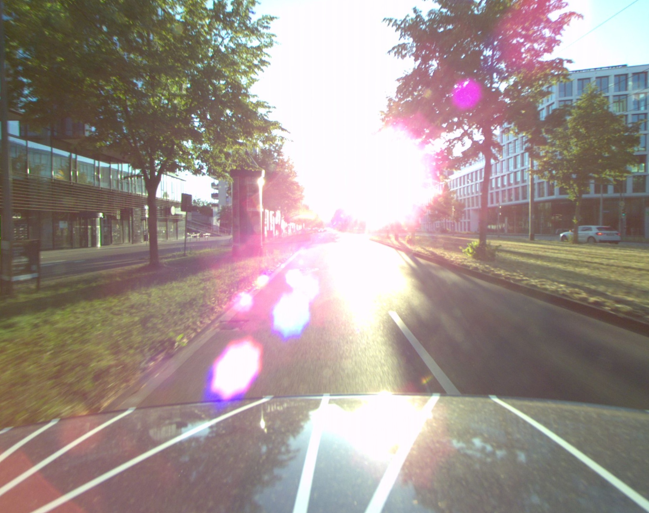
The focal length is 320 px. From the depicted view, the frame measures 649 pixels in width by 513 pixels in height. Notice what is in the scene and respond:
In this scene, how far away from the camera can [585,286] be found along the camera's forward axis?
7535 mm

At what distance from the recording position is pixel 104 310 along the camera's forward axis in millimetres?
6691

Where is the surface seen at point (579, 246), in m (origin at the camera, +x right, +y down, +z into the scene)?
(16.08, -0.67, 20.37)

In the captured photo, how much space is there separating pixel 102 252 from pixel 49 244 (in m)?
4.93

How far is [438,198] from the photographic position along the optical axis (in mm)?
75829

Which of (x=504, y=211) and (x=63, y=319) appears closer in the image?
(x=63, y=319)

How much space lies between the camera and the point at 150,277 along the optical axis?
10.7 meters

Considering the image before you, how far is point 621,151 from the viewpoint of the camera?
2016 centimetres

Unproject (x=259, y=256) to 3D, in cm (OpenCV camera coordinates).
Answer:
(-324, -3, 1625)

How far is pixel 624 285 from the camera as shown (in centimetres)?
781

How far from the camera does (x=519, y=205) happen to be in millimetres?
71474

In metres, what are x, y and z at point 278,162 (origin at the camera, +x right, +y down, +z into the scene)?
(-4.03, -8.27, 28.04)

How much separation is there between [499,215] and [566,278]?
2510 cm

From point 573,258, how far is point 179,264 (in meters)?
16.6

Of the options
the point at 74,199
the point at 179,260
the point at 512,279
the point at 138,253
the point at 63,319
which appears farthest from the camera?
the point at 74,199

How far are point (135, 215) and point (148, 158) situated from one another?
80.2 ft

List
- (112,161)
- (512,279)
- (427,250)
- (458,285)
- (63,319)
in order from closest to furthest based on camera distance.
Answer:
1. (63,319)
2. (512,279)
3. (458,285)
4. (427,250)
5. (112,161)

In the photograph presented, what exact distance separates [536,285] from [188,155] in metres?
13.4

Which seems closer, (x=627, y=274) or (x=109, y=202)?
(x=627, y=274)

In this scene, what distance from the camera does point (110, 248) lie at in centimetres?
2552

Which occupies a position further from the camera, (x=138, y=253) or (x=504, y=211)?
(x=504, y=211)

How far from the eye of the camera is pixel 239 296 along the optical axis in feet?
25.2

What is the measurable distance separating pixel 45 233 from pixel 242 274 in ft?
70.3
